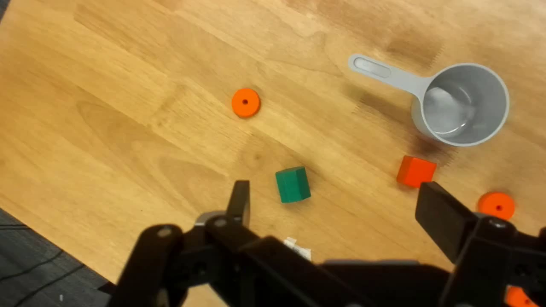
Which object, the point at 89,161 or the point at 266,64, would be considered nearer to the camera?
the point at 266,64

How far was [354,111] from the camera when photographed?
1.293 ft

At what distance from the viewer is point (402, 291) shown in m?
0.085

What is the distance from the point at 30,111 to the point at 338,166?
437 millimetres

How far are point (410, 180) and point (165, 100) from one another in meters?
0.326

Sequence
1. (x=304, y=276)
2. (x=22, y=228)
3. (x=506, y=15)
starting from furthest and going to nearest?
1. (x=22, y=228)
2. (x=506, y=15)
3. (x=304, y=276)

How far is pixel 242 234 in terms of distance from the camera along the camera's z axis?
10.8 centimetres

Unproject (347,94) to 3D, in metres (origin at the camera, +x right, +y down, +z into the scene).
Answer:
(0.092, -0.076, 0.394)

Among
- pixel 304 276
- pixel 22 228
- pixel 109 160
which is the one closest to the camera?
pixel 304 276

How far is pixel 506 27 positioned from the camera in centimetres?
36.8

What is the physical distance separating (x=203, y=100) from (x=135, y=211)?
182mm

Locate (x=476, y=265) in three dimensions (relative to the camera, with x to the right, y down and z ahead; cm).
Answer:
(5.6, 3.0, 8.6)

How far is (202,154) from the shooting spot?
0.420m

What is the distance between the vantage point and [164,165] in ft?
1.402

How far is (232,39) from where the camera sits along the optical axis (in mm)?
407

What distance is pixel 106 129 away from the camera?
43.4 cm

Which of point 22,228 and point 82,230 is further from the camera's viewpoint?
point 22,228

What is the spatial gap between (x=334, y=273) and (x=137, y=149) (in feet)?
1.313

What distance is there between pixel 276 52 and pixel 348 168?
0.175m

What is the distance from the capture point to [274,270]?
84 mm

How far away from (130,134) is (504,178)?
0.481 metres

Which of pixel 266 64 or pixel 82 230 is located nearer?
pixel 266 64

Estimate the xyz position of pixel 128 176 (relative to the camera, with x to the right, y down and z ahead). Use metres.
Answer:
(-0.203, 0.029, 0.434)
